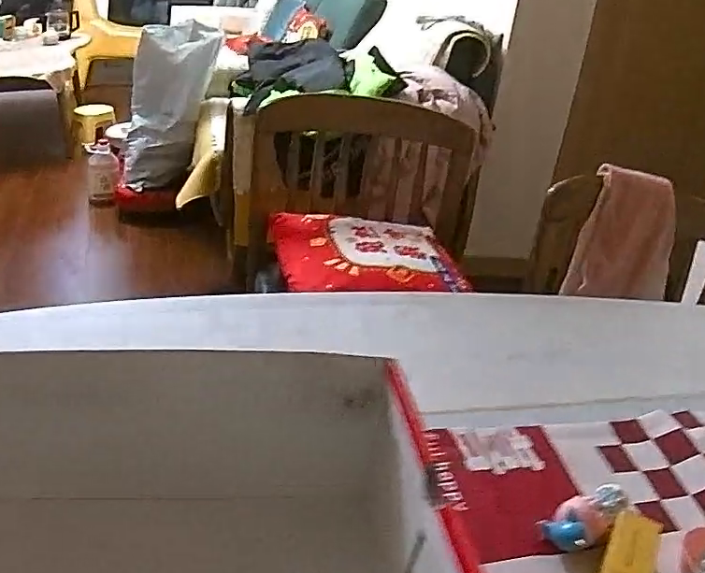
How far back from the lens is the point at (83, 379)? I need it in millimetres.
The depth is 360 mm.

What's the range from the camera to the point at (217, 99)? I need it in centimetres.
Depth: 244.6 cm.

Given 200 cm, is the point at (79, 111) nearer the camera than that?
No.

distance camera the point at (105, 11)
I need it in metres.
4.314 m or so.

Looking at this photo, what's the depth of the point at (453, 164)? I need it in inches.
It's roughly 55.8 in from the lens.

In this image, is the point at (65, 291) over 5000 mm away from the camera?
No.

